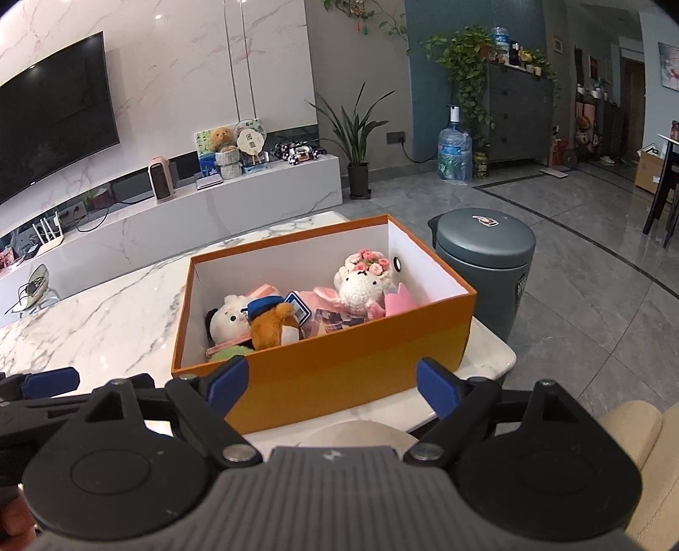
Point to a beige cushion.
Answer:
(637, 449)

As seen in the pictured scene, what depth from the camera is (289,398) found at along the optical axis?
11.56 inches

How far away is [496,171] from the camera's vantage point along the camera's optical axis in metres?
2.41

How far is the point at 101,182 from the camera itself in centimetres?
142.3

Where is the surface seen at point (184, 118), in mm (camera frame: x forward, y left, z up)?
(1490, 856, 960)

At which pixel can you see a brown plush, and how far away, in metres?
(271, 326), 0.322 metres

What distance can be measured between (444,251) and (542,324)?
0.57 meters

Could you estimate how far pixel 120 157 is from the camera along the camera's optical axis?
1.42 m

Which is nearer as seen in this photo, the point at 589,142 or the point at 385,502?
the point at 385,502

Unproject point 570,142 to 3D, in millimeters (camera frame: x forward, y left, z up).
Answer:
(3104, -3205, 1947)

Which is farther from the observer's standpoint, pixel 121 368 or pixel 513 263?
pixel 513 263

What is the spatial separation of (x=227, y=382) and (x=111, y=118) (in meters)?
1.84

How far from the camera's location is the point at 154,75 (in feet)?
4.16

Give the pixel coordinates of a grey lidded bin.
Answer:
[484, 258]

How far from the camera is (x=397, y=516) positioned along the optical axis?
3.9cm

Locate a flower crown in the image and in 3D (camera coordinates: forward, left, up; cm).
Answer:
[372, 264], at (42.5, -5.1, 2.8)

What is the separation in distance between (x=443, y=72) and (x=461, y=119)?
446mm

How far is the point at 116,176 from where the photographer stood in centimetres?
145.3

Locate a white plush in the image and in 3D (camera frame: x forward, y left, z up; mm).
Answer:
(229, 318), at (375, 128, -40)

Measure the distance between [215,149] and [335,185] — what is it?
746mm

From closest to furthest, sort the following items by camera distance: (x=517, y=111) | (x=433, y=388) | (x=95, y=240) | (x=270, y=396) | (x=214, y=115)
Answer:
(x=433, y=388) < (x=270, y=396) < (x=95, y=240) < (x=214, y=115) < (x=517, y=111)

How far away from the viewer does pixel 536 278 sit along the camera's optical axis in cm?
114.1
